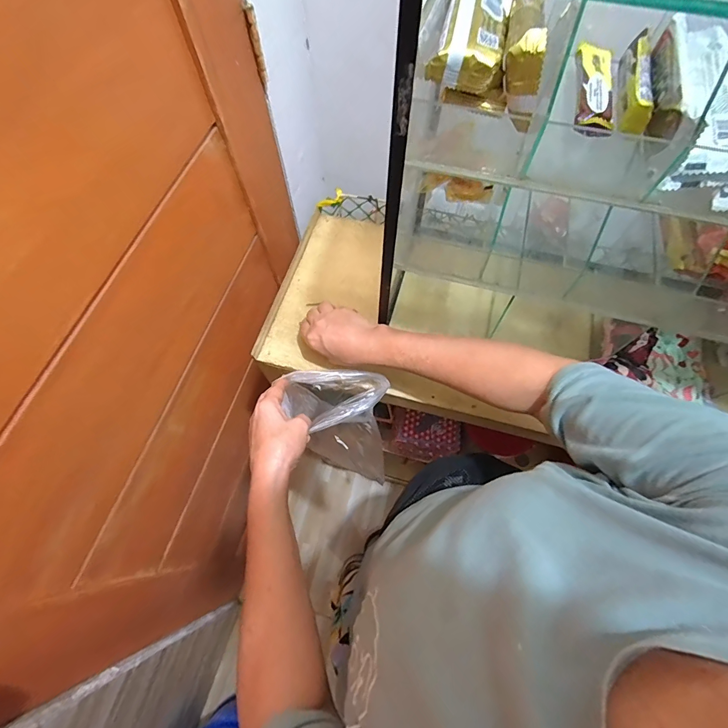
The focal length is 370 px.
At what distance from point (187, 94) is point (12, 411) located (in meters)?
0.414

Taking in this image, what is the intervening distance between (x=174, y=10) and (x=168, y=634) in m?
1.057

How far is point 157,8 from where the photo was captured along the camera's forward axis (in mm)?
389

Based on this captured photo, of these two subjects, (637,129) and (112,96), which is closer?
(637,129)

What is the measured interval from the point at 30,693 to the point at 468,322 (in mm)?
728

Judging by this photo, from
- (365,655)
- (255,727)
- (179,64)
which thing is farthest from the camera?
(179,64)

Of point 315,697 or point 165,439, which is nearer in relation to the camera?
point 315,697

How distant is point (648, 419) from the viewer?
27.7cm

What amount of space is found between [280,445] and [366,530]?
997 millimetres

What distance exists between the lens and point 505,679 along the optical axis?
19.6 centimetres

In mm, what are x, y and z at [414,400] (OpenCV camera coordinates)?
(69, 50, 511)

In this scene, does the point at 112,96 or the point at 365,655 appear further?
the point at 112,96

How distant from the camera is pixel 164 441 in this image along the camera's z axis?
607mm

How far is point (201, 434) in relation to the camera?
0.715m

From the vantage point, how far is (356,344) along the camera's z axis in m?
0.457

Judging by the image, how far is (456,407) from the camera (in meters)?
0.510

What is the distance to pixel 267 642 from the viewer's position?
305mm

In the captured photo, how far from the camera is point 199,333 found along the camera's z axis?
24.41 inches

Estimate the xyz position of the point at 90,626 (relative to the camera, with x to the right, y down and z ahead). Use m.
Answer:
(-0.392, 0.376, 0.532)

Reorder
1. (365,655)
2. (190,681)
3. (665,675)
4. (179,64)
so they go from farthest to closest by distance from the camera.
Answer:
(190,681) > (179,64) > (365,655) > (665,675)

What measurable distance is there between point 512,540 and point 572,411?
13.1 centimetres

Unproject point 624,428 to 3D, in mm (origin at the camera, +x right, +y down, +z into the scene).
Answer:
(202, 50, 288)

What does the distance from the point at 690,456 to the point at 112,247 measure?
55.3 centimetres
